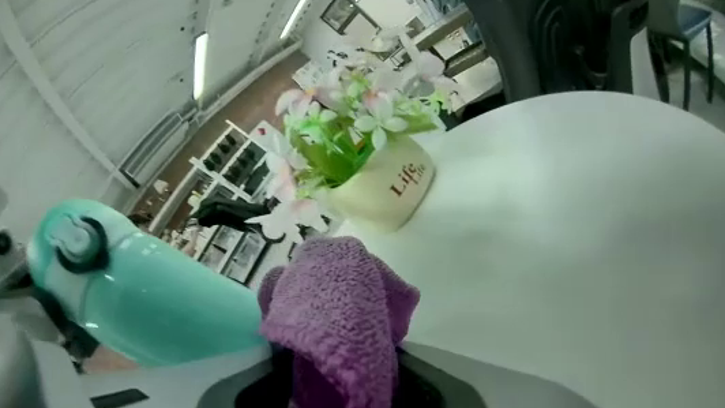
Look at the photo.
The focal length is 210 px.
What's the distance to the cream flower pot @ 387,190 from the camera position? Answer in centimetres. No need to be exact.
Its depth is about 20 centimetres.
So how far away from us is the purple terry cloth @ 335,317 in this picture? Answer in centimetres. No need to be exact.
About 7 centimetres from the camera.
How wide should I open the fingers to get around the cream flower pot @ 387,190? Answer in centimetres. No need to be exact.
Close to 7 centimetres.
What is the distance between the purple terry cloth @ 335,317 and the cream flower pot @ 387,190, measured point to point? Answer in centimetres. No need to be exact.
Around 15 centimetres, point to point.
